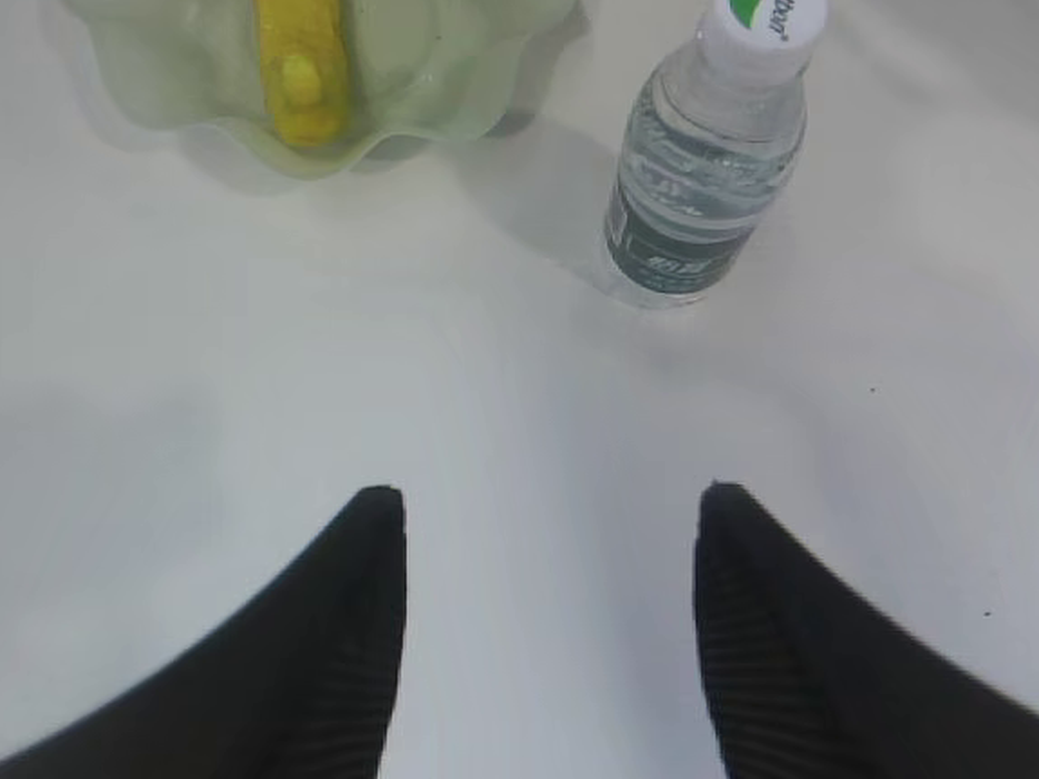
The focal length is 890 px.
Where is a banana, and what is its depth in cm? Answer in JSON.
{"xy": [297, 4], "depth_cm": 39.7}
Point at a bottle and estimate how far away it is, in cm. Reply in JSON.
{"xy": [702, 165], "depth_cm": 28.4}
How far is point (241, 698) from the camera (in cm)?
7.2
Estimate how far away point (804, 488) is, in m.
0.374
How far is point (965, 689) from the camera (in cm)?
7.3
